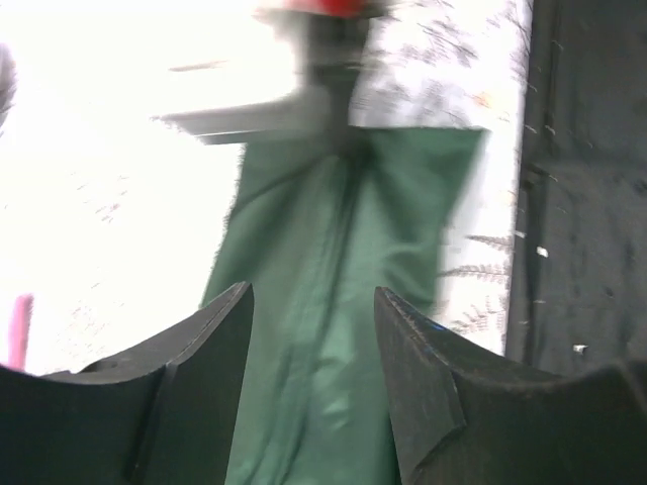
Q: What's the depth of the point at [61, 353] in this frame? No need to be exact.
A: approx. 32 centimeters
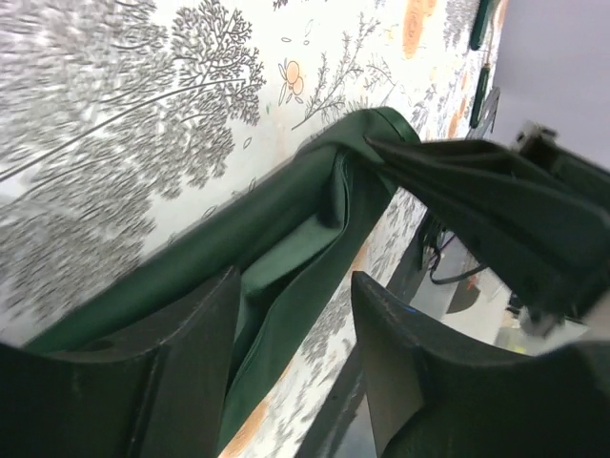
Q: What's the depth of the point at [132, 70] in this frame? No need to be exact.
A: approx. 11 centimeters
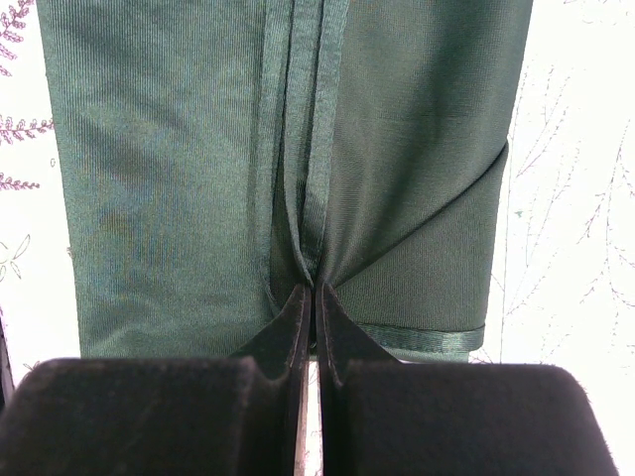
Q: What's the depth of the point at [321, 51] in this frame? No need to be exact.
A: approx. 13 centimeters
